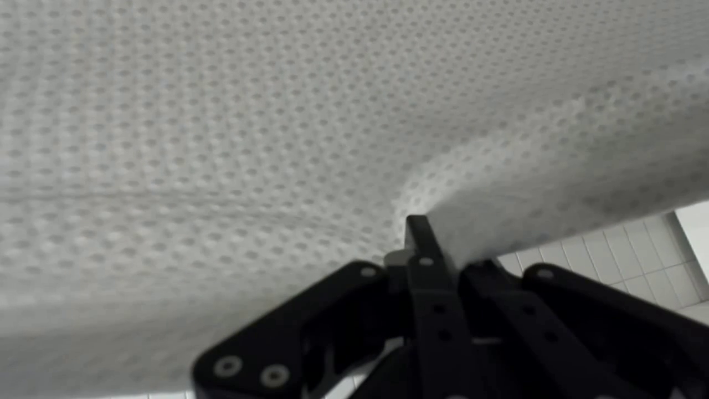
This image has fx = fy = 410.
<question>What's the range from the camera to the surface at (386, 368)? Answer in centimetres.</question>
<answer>8.6 cm.</answer>
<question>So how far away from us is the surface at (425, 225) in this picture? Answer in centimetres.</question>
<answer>15.5 cm.</answer>
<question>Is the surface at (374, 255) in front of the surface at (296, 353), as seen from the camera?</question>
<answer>No.</answer>
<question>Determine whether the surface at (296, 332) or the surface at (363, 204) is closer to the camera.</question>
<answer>The surface at (296, 332).</answer>
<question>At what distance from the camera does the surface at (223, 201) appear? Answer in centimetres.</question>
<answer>19.8 cm.</answer>
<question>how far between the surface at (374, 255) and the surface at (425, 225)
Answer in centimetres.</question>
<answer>4.1 cm.</answer>
